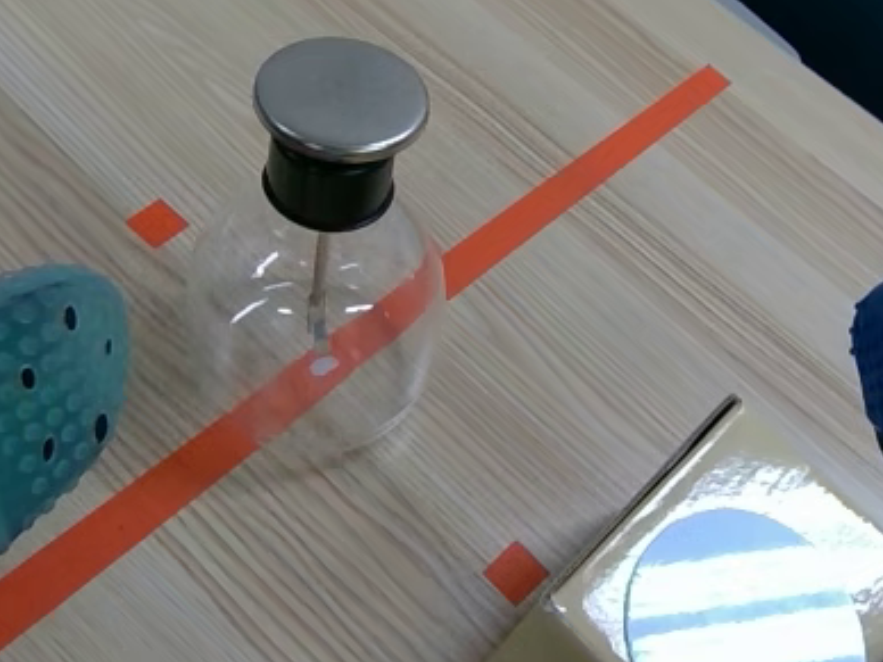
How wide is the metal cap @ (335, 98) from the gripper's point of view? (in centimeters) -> 5.0
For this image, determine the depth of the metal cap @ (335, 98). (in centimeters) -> 26.0
